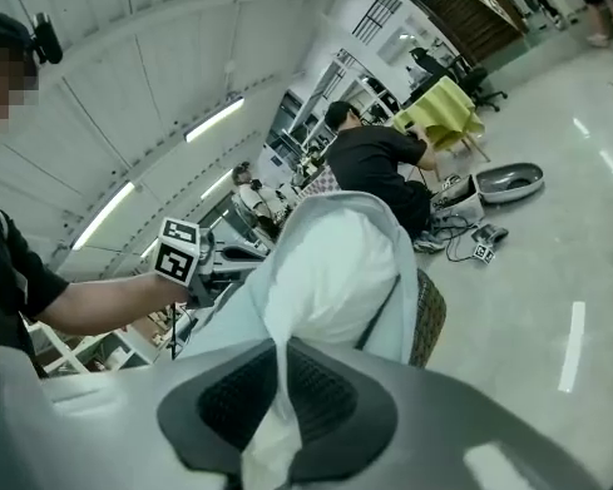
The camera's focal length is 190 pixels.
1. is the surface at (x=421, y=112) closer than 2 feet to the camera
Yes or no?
no
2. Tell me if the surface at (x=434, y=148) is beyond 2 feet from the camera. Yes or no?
yes
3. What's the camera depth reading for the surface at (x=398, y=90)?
7.8 feet
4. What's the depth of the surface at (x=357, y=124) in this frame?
3.4 feet
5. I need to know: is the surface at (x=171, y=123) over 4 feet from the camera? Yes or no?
yes
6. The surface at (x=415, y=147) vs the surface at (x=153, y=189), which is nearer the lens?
the surface at (x=415, y=147)
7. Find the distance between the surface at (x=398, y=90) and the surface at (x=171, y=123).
11.4 feet
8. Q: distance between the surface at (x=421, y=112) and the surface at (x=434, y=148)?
1.6 feet
